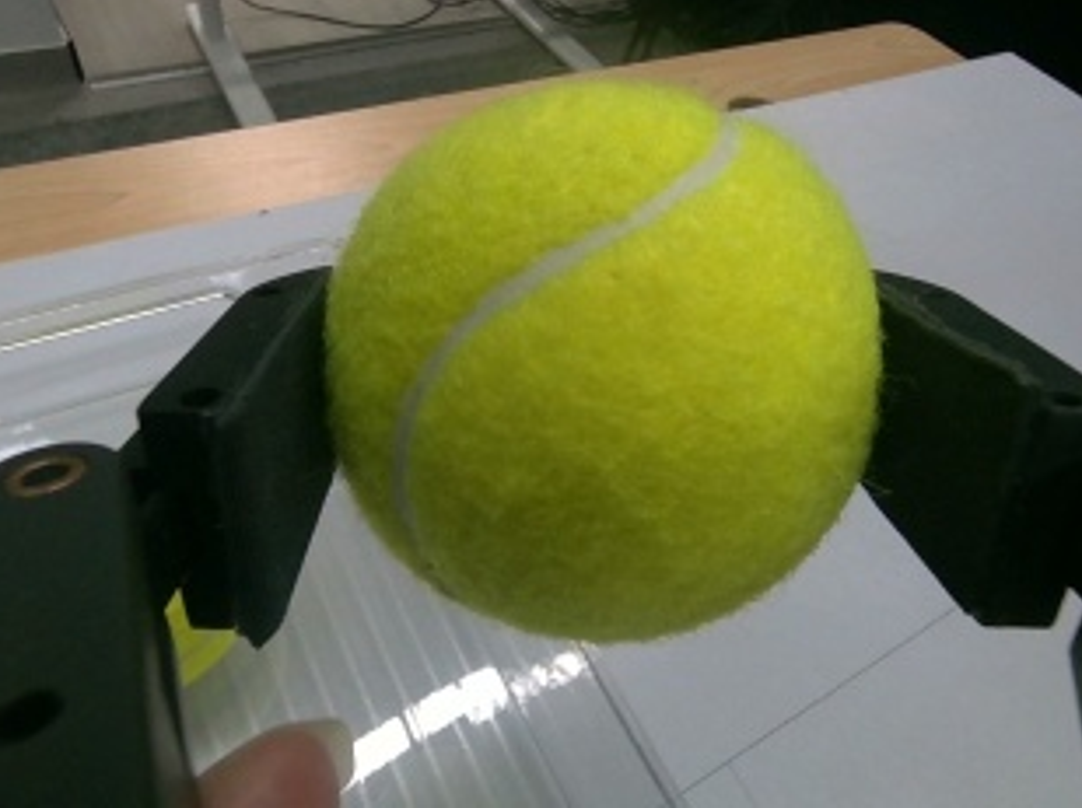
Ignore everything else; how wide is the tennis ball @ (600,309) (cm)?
Looks like 6.6 cm.

